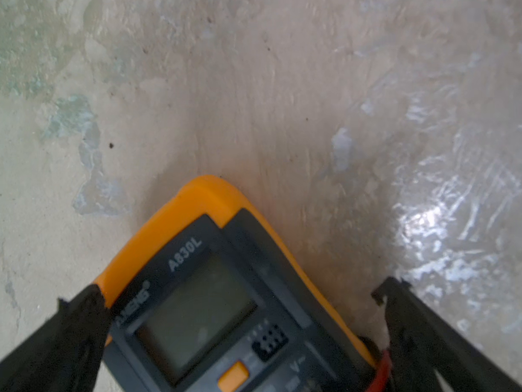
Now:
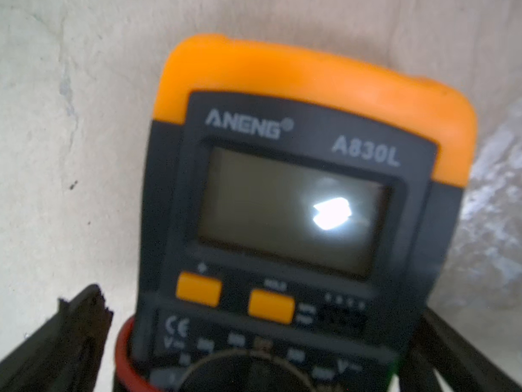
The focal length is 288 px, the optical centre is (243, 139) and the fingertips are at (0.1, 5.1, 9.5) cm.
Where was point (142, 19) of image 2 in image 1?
[55, 242]
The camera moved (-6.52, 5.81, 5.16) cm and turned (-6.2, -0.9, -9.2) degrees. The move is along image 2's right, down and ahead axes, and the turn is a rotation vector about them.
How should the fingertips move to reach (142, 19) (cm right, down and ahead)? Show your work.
In image 1: (55, 242)
Lens distortion: small, but non-square pixels can throw off triangulation
Estimated depth ≈ 10.4 cm
Right of the camera ≈ -3.6 cm
Down from the camera ≈ -4.1 cm
From the fingertips = (right, down, depth) - fingertips = (-3.6, -4.1, 10.4) - (0.1, 5.1, 9.5) = (-3.7, -9.2, 0.9) cm
Would closing now pinch that exact spot? no
